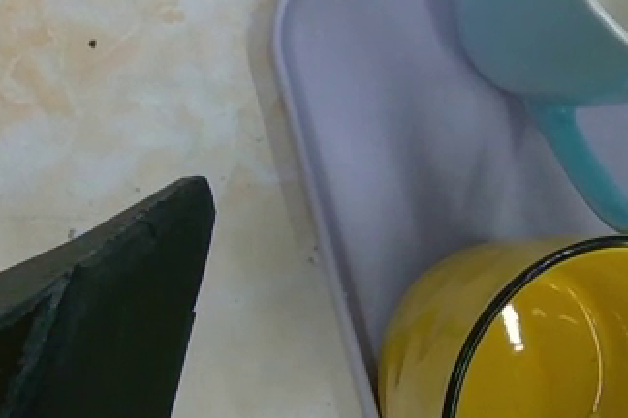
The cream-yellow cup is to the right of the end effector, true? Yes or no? yes
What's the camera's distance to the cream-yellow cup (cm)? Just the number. 24.1
